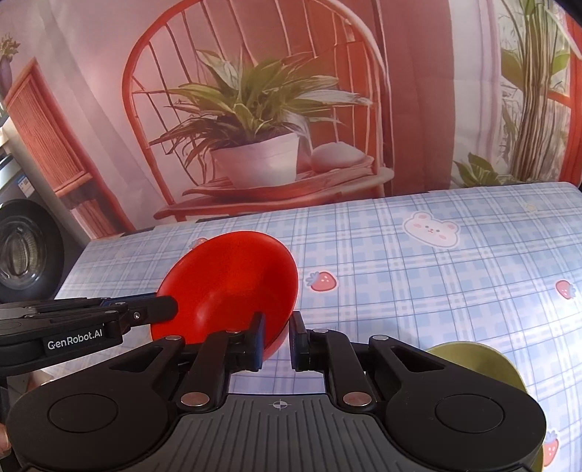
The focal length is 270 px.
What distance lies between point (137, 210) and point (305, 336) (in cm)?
55.7

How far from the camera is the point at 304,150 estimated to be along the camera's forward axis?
433 mm

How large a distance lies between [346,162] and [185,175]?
288 mm

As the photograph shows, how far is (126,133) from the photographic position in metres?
0.408

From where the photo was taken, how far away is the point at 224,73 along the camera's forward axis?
344 mm

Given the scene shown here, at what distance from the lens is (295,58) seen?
328 mm

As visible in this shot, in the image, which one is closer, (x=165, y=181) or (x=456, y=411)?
(x=456, y=411)

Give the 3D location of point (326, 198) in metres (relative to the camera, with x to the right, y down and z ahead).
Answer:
(0.064, -0.068, 0.491)

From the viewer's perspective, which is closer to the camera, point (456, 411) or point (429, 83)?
point (456, 411)

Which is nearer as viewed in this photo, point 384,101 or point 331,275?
point 331,275

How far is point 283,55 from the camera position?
0.323 m

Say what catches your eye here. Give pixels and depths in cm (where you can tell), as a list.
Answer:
- green dish (478, 365)
- washing machine (20, 251)
- bowl (231, 284): 19.6 cm

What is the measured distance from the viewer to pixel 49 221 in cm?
94.4

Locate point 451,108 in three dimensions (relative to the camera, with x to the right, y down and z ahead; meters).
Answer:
(0.260, -0.210, 0.356)

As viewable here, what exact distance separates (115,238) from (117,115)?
0.240 m

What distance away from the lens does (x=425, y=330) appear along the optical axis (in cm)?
20.7

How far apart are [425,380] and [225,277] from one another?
16.2 cm

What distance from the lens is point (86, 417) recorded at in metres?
0.037
